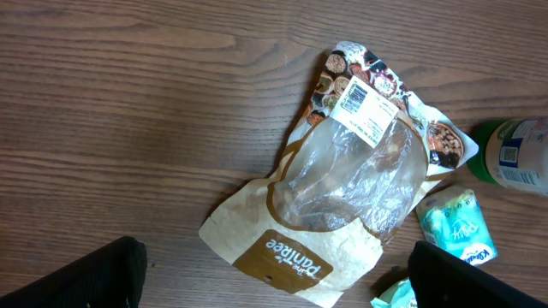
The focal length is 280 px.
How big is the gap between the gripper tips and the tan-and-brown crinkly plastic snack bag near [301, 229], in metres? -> Approximately 0.133 metres
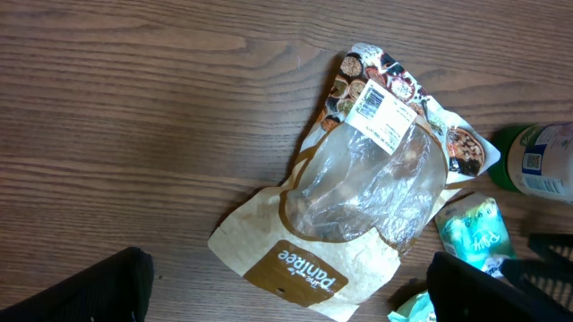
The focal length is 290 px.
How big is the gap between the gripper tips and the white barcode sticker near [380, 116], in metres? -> Approximately 0.160 metres
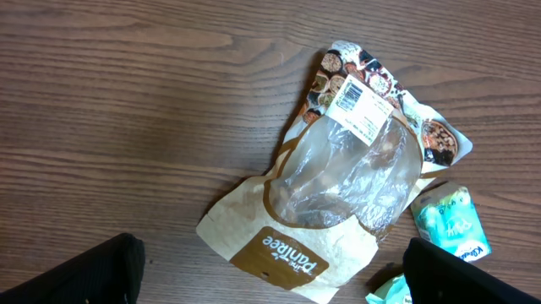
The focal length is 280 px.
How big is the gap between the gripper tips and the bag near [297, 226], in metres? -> Approximately 0.131 metres
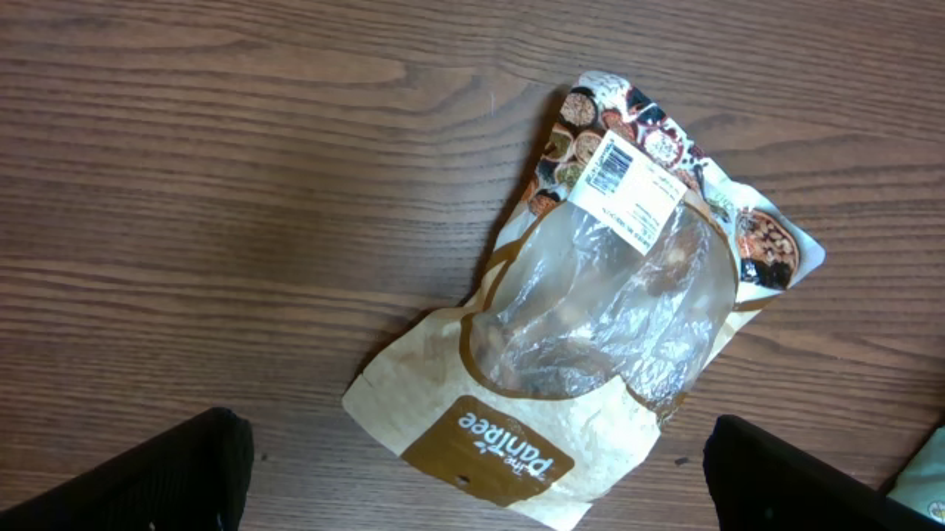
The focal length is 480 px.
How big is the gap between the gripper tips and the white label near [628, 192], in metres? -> Approximately 0.155 metres
